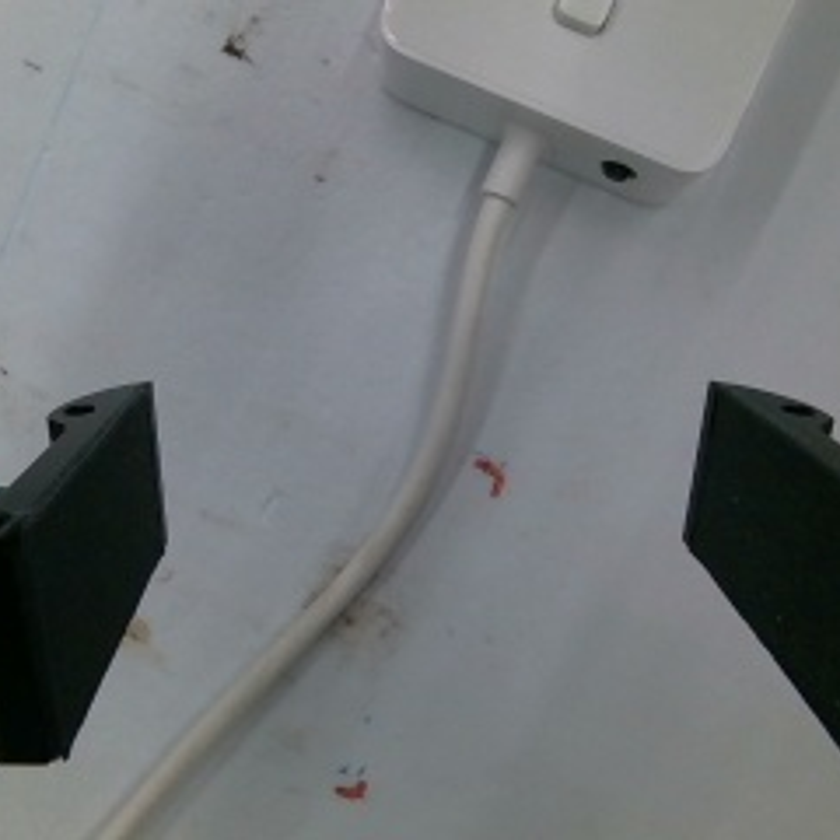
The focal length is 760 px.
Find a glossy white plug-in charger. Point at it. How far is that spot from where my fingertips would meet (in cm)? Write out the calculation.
Where the fingertips would meet: at (428, 433), depth ≈ 11.2 cm
Glossy white plug-in charger: at (624, 75), depth ≈ 17.4 cm
Forward = object depth − fingertip depth = 17.4 − 11.2 = 6.2 cm
Right of the fingertips ≈ 5.1 cm
Down from the fingertips ≈ -8.1 cm
Straight-line distance = √(forward² + right² + down²) = √(6.2² + 5.1² + (-8.1)²) = 11.4 cm
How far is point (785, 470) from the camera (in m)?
0.09
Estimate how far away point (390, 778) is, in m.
0.21
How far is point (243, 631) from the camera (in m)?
0.22
